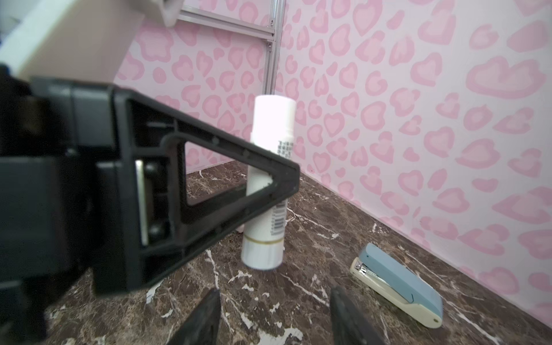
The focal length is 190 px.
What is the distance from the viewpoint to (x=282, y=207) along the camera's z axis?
10.9cm

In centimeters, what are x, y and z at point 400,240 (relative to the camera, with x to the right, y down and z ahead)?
(32.5, 16.2, 50.0)

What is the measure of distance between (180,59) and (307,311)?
2.098ft

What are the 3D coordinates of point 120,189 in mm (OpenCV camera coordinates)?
(-48, 5, 60)

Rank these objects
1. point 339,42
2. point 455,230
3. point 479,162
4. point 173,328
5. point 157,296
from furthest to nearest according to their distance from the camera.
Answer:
point 339,42 → point 455,230 → point 479,162 → point 157,296 → point 173,328

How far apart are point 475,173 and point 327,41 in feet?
1.61

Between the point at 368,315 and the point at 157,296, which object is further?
the point at 368,315

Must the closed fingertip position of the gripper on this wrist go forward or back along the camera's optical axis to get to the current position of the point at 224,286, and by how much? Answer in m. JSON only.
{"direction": "forward", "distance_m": 0.248}

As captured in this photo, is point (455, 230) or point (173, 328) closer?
point (173, 328)

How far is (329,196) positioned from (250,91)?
46.0 cm

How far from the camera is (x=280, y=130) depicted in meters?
0.10

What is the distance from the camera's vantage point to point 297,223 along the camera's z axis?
0.49 m

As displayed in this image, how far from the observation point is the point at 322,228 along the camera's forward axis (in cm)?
49.6

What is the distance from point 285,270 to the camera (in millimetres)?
384

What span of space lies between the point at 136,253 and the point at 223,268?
0.34 m

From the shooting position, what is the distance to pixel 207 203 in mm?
119

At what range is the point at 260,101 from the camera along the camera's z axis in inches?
4.06

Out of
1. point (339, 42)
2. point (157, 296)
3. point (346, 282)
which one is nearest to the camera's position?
point (157, 296)

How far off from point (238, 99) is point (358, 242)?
1.914 feet

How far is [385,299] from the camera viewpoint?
0.36 meters

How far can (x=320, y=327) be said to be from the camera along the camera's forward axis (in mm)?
311

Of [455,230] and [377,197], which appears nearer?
[455,230]

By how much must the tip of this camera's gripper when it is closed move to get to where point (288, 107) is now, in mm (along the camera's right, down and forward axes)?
(9, -82, 7)

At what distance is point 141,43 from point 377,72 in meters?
0.59

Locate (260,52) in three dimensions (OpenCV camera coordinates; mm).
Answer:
(-51, -403, 692)

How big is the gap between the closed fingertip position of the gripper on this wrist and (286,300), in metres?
0.29

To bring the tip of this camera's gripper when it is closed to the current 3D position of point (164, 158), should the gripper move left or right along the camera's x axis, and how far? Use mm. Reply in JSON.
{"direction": "left", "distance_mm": 39}
